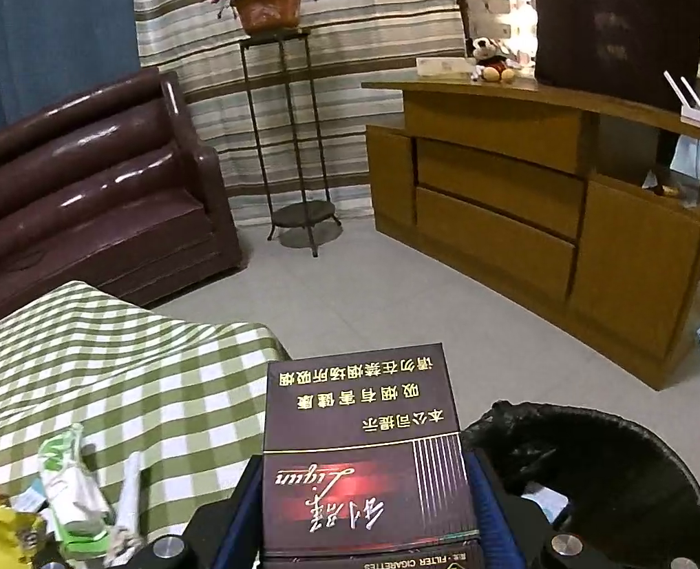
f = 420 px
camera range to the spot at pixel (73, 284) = 49 centimetres.
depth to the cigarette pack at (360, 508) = 9 centimetres.
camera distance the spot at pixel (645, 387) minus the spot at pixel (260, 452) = 70 centimetres.
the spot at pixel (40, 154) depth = 155 centimetres.
